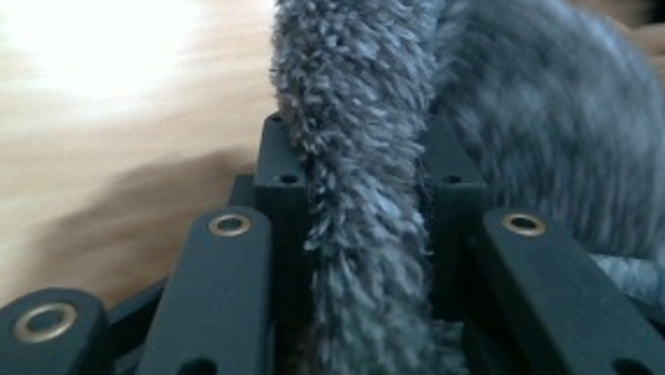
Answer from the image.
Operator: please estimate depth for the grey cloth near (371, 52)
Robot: About 3.5in.
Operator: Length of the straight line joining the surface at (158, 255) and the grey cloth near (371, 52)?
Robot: About 5.7in.
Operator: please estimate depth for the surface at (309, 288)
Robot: About 3.3in.
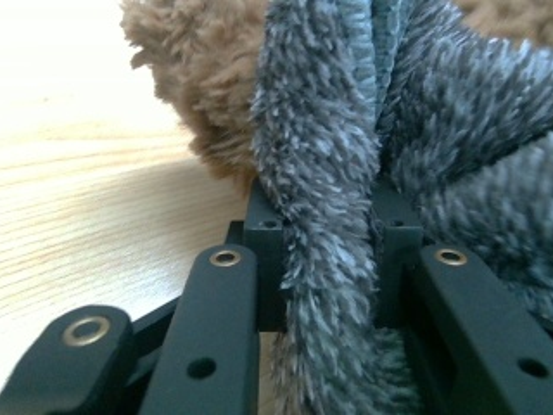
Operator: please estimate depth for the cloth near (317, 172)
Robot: About 3.3in.
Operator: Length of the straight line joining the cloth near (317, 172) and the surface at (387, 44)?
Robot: About 1.5in.
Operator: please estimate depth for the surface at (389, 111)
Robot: About 3.8in.
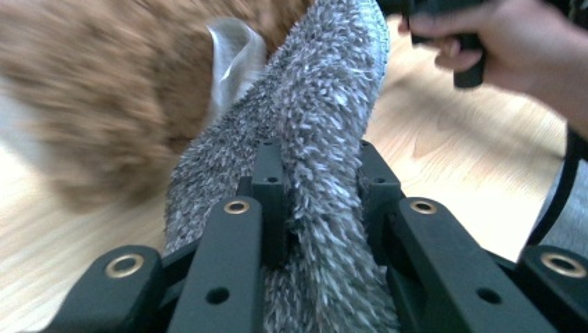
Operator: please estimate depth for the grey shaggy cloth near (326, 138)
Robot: About 3.4in.
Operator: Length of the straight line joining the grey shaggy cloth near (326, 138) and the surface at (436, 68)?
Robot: About 13.4in.
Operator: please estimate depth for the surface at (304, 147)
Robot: About 3.4in.
